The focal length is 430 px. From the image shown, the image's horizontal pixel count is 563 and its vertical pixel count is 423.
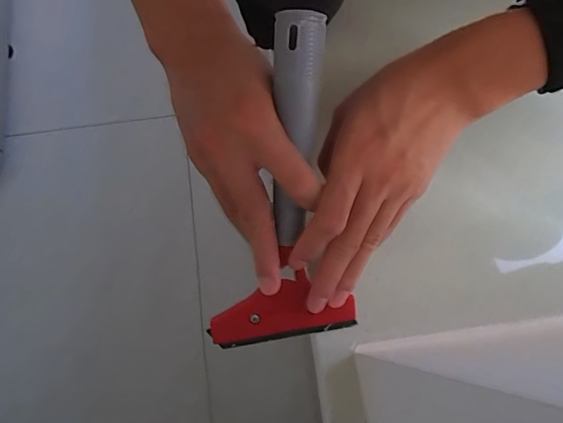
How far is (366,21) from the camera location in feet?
1.49

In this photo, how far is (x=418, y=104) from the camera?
0.830 feet

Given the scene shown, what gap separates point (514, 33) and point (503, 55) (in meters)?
0.01

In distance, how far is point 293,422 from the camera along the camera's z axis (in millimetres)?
911

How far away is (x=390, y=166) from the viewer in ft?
0.82

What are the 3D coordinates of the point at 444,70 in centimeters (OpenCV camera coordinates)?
(9.7, -8.4, 25.4)

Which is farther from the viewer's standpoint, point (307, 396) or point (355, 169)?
point (307, 396)

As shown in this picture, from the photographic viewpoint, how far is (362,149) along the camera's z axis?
0.25 meters

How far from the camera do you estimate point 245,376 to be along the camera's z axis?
0.96 meters

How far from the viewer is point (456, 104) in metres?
0.26

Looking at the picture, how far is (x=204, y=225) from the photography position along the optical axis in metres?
1.02

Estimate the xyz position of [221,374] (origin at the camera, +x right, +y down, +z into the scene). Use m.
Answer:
(-0.133, 0.362, 0.953)

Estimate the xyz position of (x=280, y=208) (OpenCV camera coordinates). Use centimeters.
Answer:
(0.0, -0.2, 26.6)

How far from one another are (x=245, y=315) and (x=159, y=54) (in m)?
0.18

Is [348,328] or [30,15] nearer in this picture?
[348,328]

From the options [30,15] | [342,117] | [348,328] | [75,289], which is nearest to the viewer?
[342,117]

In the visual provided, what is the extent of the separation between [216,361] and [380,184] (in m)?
0.81

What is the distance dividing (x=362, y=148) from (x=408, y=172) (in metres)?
0.03

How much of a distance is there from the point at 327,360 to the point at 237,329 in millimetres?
67

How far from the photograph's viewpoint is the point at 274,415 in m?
0.92

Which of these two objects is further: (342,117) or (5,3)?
(5,3)

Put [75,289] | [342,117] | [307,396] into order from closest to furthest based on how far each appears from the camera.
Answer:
[342,117] → [307,396] → [75,289]

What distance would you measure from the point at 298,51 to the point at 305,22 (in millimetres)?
15
